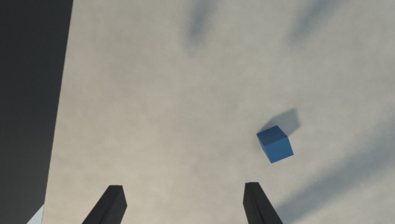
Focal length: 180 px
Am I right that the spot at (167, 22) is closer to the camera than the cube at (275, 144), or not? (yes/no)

yes

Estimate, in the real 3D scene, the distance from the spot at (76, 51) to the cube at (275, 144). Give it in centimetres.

Going straight from the spot at (76, 51) to the cube at (275, 144) covers 27.2 centimetres.

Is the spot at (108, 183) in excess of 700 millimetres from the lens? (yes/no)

no

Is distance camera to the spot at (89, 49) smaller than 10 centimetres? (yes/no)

no

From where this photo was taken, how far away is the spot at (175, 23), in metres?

The camera is separated from the spot at (175, 23) by 0.202 metres.

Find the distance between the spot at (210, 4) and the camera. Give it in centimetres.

Relative to the camera, the spot at (210, 4) sits at a depth of 19.6 centimetres.

